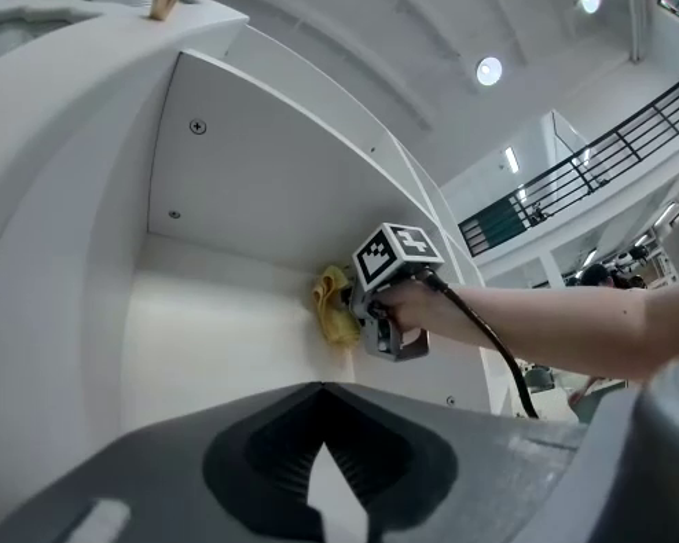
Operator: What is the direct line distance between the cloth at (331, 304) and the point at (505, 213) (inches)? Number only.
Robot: 171.8
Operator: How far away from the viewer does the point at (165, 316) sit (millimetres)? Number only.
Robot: 208
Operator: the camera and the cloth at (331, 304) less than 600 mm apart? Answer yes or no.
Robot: Yes.
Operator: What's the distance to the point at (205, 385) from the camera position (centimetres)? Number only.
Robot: 21.0
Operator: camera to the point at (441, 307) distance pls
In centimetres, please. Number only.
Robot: 21.4
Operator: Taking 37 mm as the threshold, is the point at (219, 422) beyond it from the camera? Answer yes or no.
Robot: Yes.
